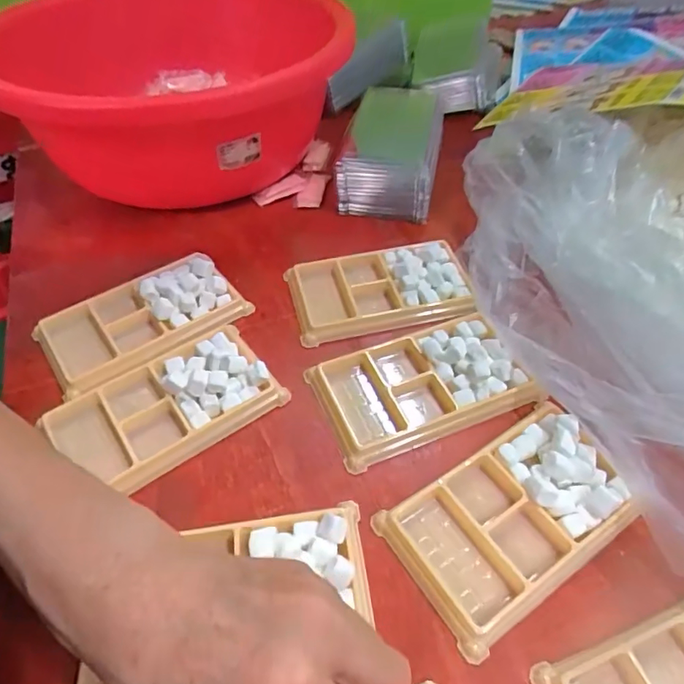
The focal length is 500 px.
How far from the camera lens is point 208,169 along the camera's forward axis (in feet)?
1.324

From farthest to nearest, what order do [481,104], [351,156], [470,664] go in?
1. [481,104]
2. [351,156]
3. [470,664]

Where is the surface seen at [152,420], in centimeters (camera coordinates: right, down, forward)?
(-11.8, 4.9, 31.3)

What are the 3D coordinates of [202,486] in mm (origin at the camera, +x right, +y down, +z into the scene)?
(-80, 82, 288)

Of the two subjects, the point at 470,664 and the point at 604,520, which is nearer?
the point at 470,664

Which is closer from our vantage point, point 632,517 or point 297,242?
point 632,517

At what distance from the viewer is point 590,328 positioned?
30.2 centimetres

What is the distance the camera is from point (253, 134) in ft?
1.233

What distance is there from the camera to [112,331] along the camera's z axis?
1.182 ft

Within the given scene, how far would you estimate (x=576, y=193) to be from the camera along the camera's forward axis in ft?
1.125

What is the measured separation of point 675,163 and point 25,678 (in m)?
0.515

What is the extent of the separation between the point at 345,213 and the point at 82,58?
1.153ft

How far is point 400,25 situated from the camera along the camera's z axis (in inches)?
19.40

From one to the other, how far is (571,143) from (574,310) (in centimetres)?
13.0

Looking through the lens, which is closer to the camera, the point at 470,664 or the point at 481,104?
the point at 470,664

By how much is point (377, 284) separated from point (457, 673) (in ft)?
0.800

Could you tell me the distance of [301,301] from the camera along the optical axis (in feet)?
1.247

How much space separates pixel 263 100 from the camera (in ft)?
1.116

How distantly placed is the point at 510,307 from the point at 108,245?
1.097 feet

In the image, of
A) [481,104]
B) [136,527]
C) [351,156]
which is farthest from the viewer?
[481,104]

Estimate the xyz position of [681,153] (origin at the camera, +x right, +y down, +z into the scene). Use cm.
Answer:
(25.5, -14.1, 37.8)

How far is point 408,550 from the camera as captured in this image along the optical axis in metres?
0.259

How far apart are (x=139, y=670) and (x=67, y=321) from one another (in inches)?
10.54
